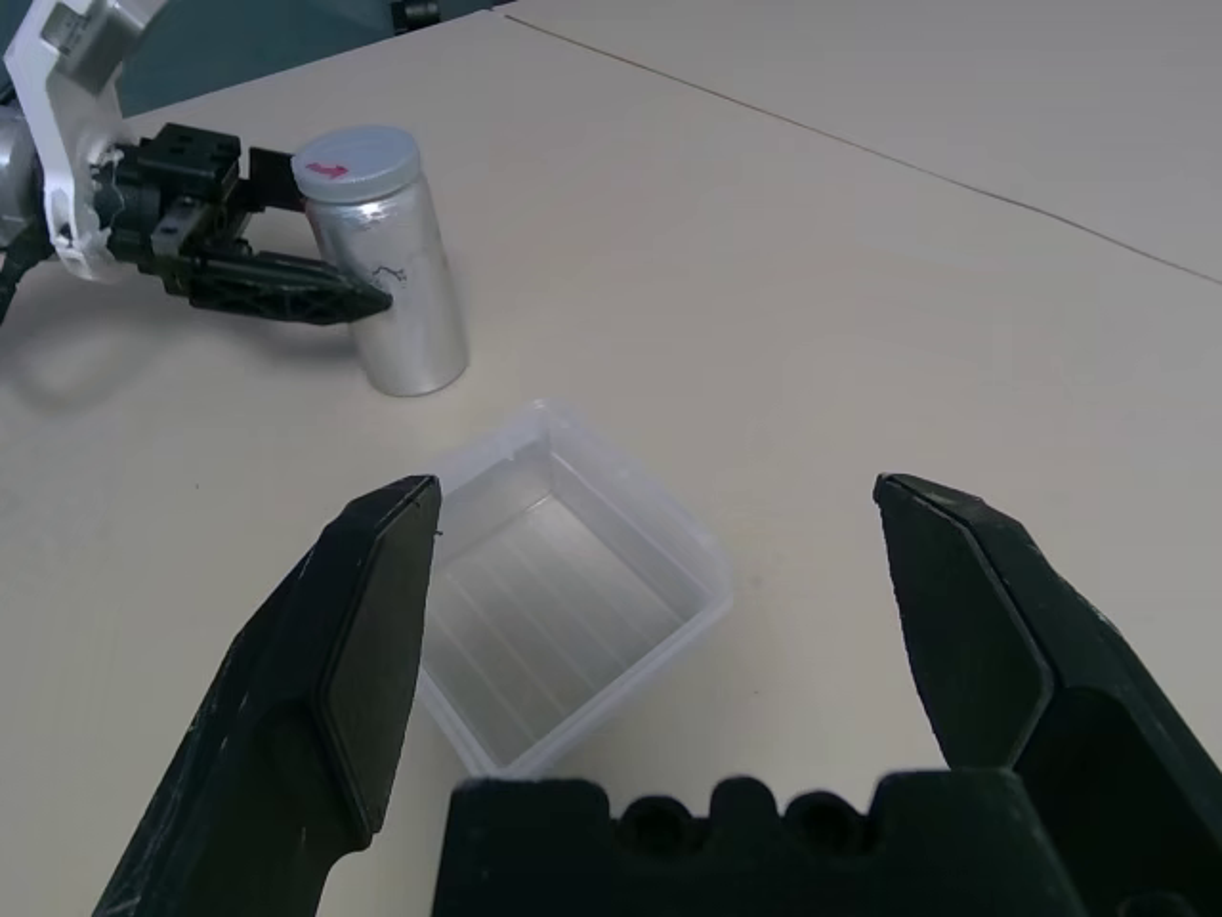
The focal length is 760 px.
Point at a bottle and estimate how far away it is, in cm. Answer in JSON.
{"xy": [358, 176], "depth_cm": 31.2}
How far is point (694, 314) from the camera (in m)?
0.42
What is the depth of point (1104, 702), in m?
0.07
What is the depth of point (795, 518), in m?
0.31
